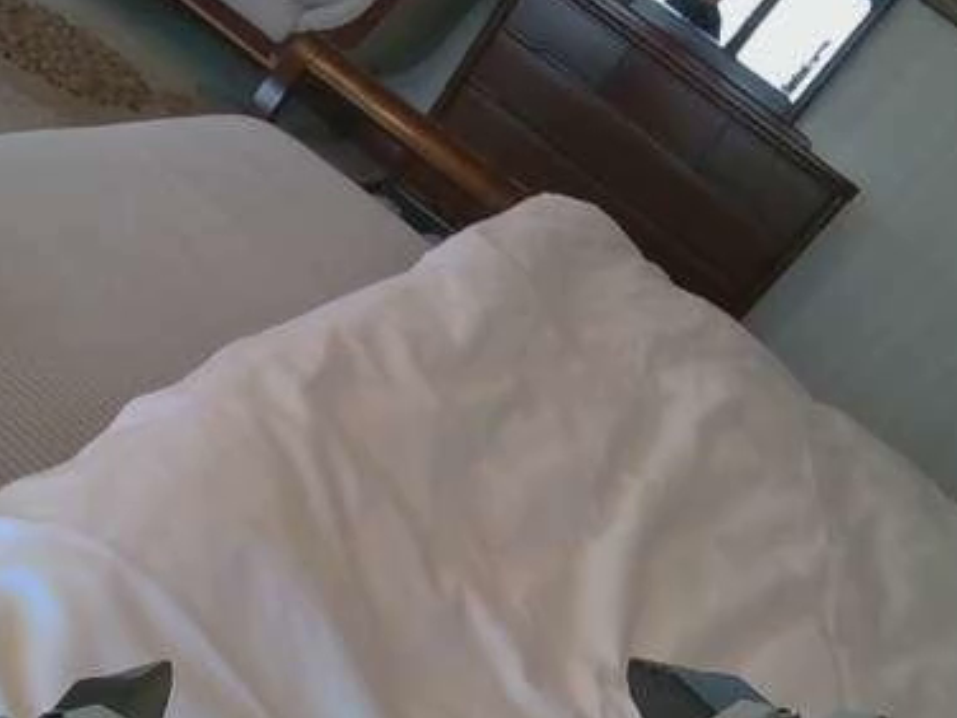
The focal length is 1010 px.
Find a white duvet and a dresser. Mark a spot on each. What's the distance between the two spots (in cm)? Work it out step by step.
White duvet: pixel (398, 533), depth ≈ 54.2 cm
Dresser: pixel (589, 100), depth ≈ 284.5 cm
Difference in the image plane ≈ 123.2 cm
Depth difference = 284.5 - 54.2 = 230.3 cm
Total distance = sqrt(difference in the image plane^2 + depth difference^2) = sqrt(123.2^2 + 230.3^2) = 261.2 cm
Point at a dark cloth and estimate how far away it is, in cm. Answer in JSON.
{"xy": [691, 6], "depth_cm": 304.7}
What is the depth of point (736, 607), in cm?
73.9
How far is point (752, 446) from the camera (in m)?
1.064
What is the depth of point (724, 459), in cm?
97.8
